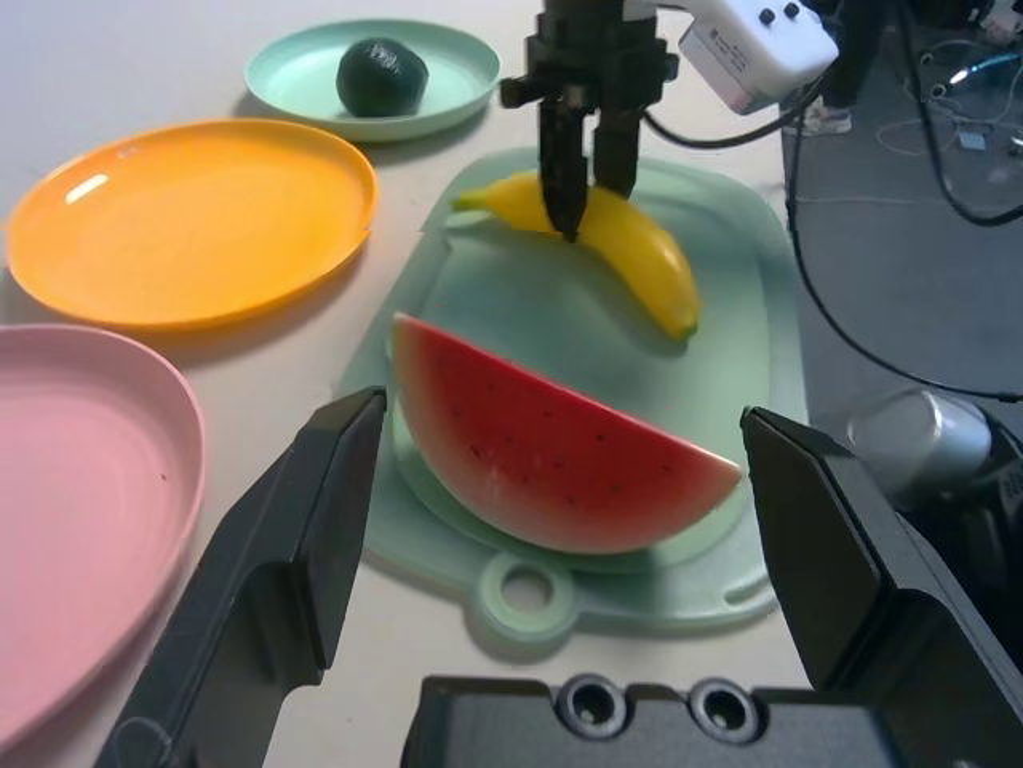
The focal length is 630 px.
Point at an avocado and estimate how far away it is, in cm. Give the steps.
Position in the image: (379, 76)
Opposite edges: (336, 77), (427, 77)
Size in pixels = 427 - 336 = 91 px
True size ≈ 6.7 cm
Depth = focal length × true size / size in pixels = 630 × 6.7 / 91 = 46.4 cm
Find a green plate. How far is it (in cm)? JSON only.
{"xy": [457, 72], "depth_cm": 53.1}
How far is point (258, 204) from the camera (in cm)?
39.9
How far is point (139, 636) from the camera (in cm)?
22.4
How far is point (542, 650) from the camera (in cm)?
22.3
